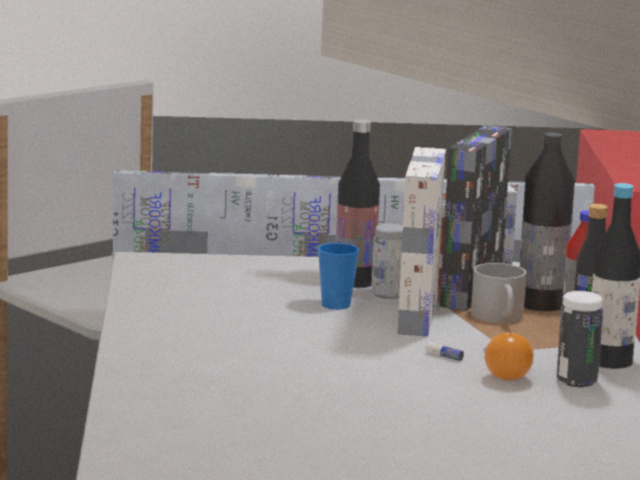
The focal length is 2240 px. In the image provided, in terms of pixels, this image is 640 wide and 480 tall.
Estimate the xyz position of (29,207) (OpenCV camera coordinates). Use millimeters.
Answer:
(-621, -69, 4791)

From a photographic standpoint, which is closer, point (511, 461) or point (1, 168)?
point (511, 461)

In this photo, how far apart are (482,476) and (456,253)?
2.587ft

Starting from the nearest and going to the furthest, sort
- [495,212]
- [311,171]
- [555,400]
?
[555,400]
[495,212]
[311,171]

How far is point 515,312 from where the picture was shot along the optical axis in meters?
3.894

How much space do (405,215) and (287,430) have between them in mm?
549

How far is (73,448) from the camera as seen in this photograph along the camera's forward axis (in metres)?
5.112

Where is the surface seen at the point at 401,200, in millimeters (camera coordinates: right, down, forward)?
(159, -77, 4364)

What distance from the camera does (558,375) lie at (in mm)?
3598

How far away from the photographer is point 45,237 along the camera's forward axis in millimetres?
4839

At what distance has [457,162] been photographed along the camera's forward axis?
12.745 feet

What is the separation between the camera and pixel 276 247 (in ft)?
14.372

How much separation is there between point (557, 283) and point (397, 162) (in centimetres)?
389.2

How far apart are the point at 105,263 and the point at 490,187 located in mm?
1240

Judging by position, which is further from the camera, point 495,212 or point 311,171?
point 311,171

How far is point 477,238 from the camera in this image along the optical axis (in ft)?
12.946

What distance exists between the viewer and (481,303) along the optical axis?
389.2 centimetres

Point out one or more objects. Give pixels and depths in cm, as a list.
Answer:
- cup (337, 274): 390.1 cm
- mug (498, 293): 387.4 cm
